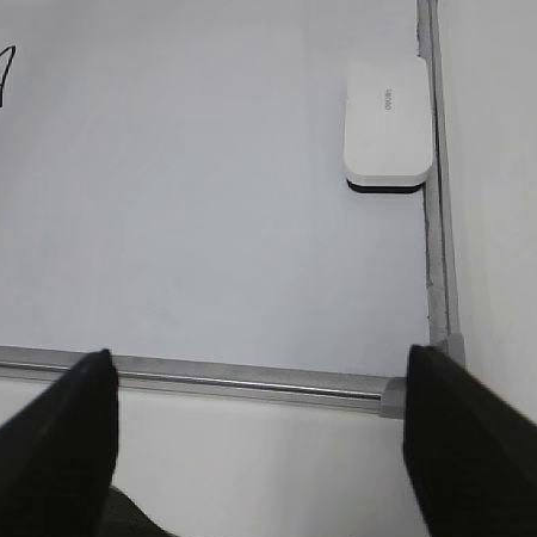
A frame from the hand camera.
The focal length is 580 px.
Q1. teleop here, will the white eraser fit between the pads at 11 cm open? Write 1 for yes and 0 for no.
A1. 1

